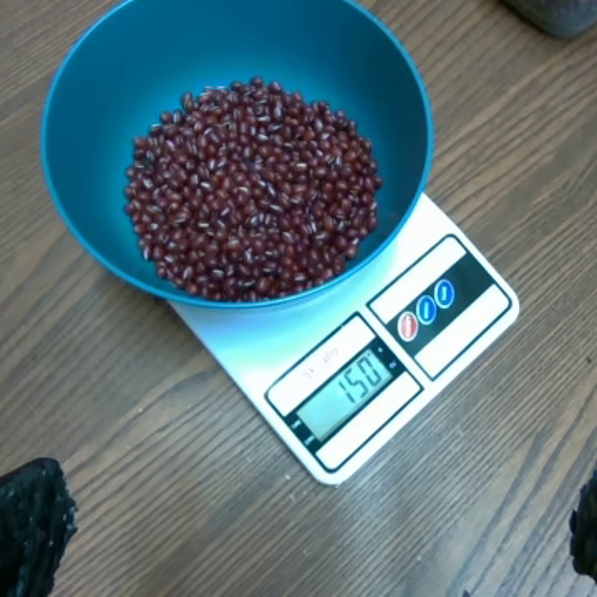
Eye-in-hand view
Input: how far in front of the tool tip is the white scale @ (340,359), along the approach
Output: 17.5 cm.
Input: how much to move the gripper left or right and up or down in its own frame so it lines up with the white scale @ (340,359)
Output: 0.4 cm to the right and 8.3 cm down.
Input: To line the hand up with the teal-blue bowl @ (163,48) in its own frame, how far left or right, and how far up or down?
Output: 8.7 cm to the left and 6.7 cm up.
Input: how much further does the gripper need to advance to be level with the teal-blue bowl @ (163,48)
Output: 23.0 cm.
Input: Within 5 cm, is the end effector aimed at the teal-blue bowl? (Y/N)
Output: N.
